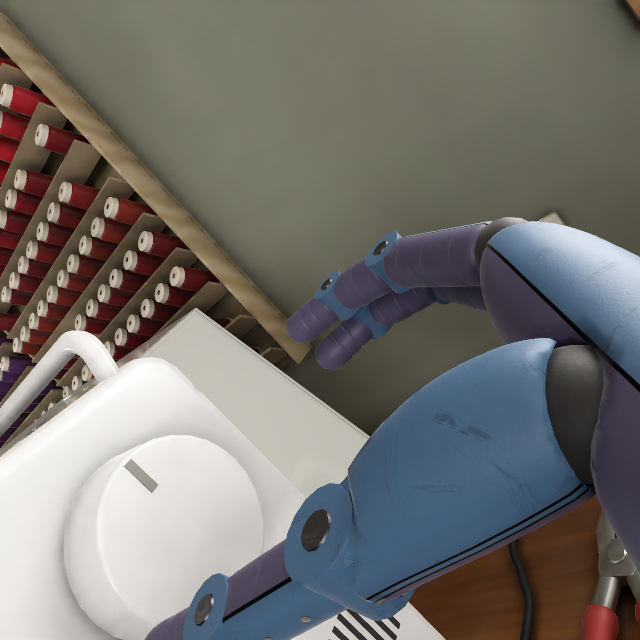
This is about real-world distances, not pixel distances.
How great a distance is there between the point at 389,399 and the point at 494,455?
640 millimetres

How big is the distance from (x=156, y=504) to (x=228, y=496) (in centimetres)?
3.4

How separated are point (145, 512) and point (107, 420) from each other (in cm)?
5.4

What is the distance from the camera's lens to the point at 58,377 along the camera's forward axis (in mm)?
890

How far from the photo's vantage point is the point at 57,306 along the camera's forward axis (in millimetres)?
796

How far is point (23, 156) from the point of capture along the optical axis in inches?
26.39

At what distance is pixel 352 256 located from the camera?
622mm

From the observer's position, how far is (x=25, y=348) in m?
0.868

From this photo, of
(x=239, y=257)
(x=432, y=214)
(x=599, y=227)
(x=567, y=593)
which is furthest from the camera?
(x=239, y=257)

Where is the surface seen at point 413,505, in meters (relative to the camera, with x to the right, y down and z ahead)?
(0.016, 0.031, 0.089)

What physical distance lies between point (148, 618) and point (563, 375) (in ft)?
0.571

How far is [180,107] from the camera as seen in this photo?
1.995 ft

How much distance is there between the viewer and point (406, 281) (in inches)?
6.76

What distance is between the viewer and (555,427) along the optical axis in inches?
3.18

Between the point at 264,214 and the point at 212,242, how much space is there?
3.48 inches

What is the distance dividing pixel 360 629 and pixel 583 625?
0.422 ft

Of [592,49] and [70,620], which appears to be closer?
[70,620]

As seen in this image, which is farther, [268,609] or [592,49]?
[592,49]

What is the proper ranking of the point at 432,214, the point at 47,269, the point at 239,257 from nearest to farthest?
the point at 432,214 < the point at 239,257 < the point at 47,269

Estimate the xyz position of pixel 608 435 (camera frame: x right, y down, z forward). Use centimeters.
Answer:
(4.0, 1.6, 7.3)

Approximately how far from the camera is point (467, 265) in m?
0.139

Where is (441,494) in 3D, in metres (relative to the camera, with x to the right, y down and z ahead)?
(0.020, 0.028, 0.087)

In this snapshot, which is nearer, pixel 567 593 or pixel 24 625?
pixel 24 625
